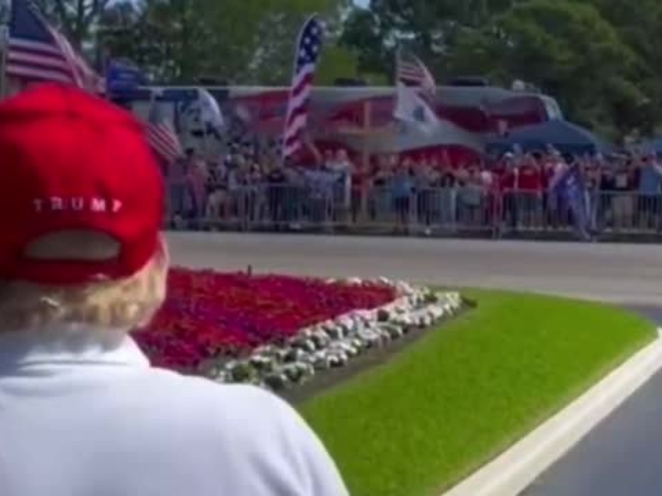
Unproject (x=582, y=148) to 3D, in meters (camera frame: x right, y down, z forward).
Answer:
(5.43, -2.16, 46.35)

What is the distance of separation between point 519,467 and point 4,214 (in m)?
8.79

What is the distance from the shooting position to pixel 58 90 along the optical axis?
9.24 feet

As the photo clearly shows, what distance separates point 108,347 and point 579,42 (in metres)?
73.7

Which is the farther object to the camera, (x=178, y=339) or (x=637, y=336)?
(x=637, y=336)

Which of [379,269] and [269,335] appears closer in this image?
[269,335]

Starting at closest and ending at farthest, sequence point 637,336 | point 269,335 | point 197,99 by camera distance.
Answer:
point 269,335 → point 637,336 → point 197,99

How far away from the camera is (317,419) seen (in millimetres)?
11550

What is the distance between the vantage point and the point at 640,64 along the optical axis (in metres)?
78.9

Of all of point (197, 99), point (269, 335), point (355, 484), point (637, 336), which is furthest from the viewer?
point (197, 99)

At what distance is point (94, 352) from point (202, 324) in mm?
11907

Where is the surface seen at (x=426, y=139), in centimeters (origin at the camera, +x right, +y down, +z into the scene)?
(200, -226, 4485)

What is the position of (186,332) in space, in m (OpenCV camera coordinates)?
(-0.94, 0.55, 14.02)

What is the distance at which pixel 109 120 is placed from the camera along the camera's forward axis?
108 inches

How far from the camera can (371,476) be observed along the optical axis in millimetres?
9928

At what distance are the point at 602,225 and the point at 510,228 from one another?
151cm

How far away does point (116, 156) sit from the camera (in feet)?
8.90

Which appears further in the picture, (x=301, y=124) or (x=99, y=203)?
(x=301, y=124)

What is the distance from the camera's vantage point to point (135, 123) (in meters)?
2.85

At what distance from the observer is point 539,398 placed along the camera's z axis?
44.0ft

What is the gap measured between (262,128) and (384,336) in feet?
110

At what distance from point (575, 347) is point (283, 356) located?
130 inches

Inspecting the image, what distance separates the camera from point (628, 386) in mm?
15433
